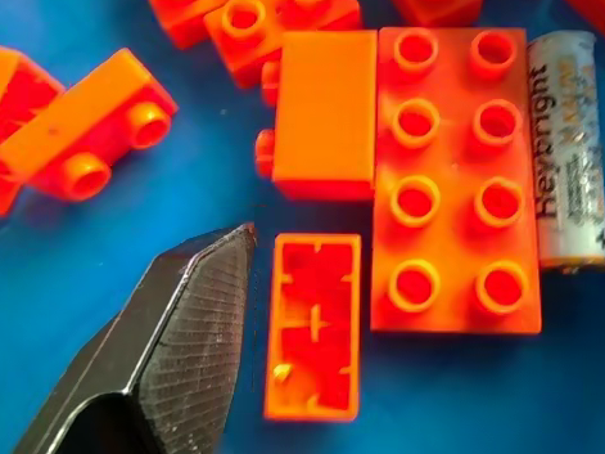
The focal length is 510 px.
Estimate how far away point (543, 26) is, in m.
0.117
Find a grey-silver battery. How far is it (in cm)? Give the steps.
Position in the image: (570, 194)
Opposite edges: (534, 153), (600, 148)
Apparent span = sqrt((600 - 534)^2 + (153 - 148)^2) = 66 px
Physical span ≈ 1.2 cm
Distance = focal length * physical span / apparent span = 510 * 1.2 / 66 = 9.3 cm
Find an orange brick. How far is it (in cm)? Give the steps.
Position in the image: (456, 236)
Opposite edges: (375, 180), (532, 180)
Apparent span = 532 - 375 = 157 px
Physical span ≈ 2.9 cm
Distance = focal length * physical span / apparent span = 510 * 2.9 / 157 = 9.4 cm
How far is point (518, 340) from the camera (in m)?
0.096
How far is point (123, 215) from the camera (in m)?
0.105
